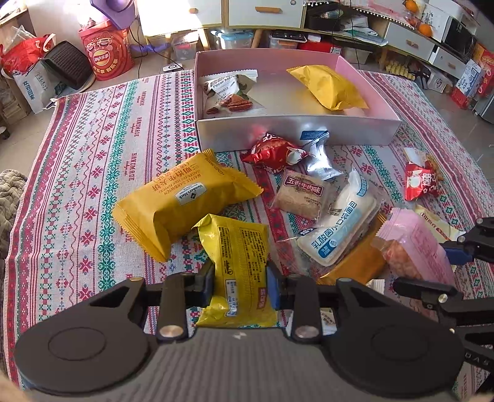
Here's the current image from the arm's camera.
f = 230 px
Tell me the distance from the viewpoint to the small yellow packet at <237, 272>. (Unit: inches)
5.2
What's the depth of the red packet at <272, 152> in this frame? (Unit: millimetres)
212
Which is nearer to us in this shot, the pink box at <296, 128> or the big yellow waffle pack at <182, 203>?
big yellow waffle pack
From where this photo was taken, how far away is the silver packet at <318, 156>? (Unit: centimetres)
21.6
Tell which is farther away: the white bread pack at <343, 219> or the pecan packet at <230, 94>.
pecan packet
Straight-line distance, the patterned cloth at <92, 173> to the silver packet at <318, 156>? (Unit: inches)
10.0
